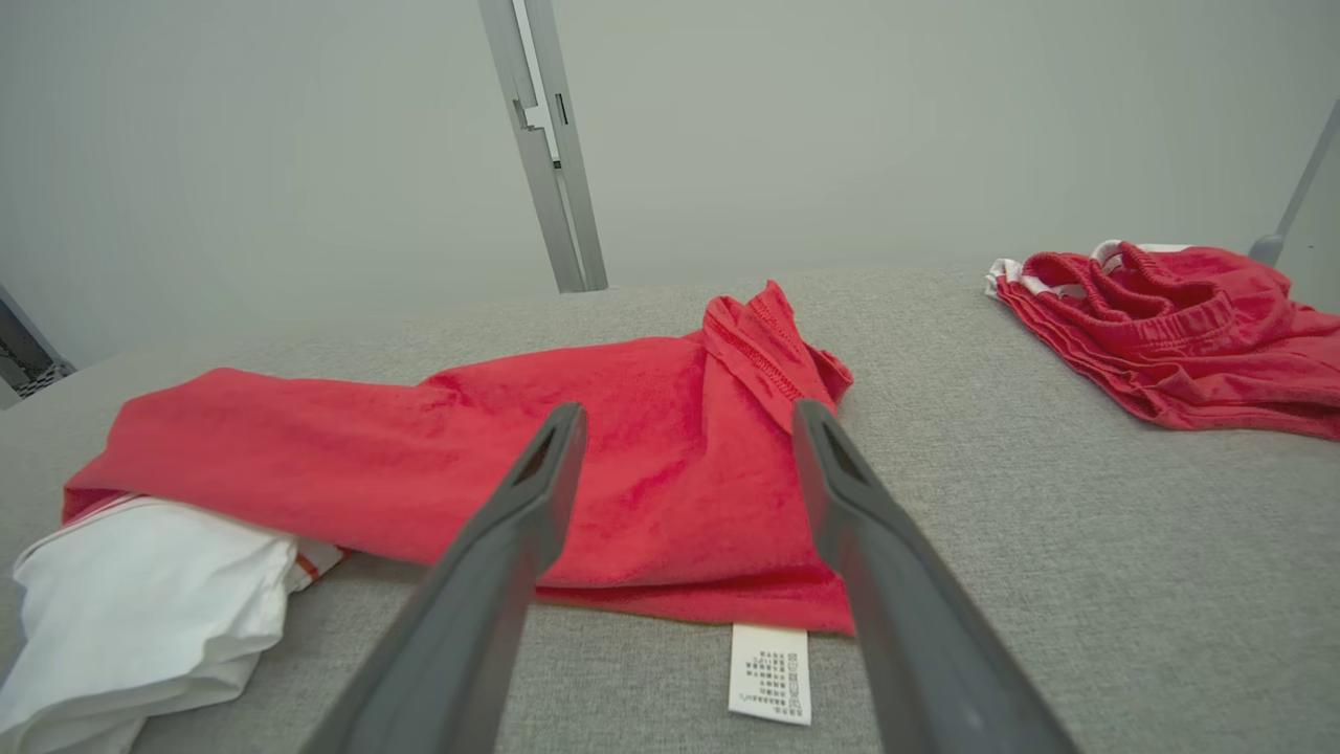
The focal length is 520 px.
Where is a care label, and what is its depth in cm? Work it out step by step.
Pixel: (769, 650)
Endpoints: (731, 672), (808, 677)
Size in the image = √((808 - 731)² + (677 - 672)²) = 77 px
Actual size ≈ 2.5 cm
Distance from the camera = focal length × actual size / size in the image = 520 × 2.5 / 77 = 16.9 cm
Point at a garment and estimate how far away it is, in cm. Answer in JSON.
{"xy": [1169, 320], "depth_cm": 24.8}
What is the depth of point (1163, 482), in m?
0.21
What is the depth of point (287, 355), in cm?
41.0
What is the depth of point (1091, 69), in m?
0.59
